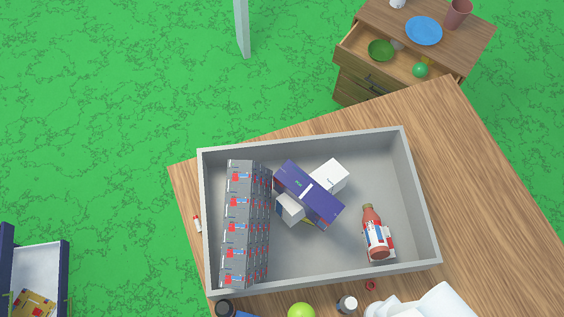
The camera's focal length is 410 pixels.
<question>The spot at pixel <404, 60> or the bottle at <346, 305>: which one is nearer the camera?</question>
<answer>the bottle at <346, 305></answer>
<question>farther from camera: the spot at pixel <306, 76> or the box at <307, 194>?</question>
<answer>the spot at pixel <306, 76></answer>
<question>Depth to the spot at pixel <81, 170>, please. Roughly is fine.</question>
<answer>about 2.1 meters</answer>
